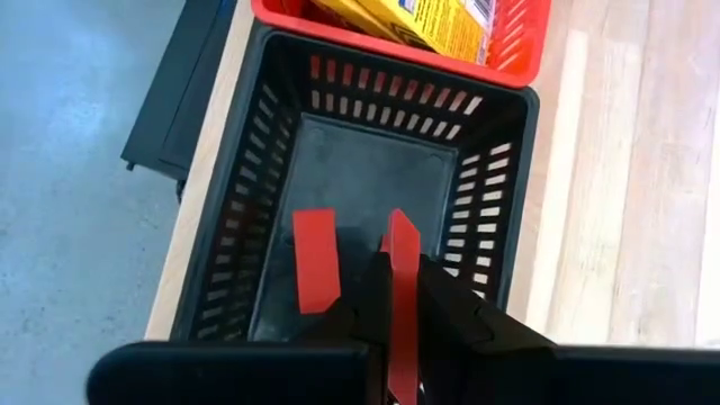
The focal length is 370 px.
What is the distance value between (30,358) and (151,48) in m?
0.92

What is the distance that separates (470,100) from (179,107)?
52.7 centimetres

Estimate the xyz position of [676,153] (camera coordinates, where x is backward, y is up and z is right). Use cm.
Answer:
(-20.5, 3.0, 17.9)

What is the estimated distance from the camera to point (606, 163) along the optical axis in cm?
20.2

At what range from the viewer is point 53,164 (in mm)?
1022

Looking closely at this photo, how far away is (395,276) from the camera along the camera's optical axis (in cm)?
9.2

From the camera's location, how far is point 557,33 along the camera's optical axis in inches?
8.25

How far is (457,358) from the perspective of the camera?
6.2 centimetres

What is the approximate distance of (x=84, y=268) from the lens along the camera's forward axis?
997mm

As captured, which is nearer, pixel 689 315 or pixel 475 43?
pixel 475 43

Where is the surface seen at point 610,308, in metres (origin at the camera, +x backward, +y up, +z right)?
(-0.192, -0.054, 0.132)

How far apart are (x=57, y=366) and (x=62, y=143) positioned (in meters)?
0.61

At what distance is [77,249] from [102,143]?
307 mm

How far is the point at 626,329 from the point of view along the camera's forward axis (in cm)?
19.2

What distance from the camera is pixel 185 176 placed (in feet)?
1.78

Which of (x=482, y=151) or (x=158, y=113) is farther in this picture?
(x=158, y=113)

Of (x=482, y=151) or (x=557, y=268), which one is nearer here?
(x=482, y=151)

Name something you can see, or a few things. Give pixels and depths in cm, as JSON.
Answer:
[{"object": "black bin", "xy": [502, 203], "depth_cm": 14.6}]
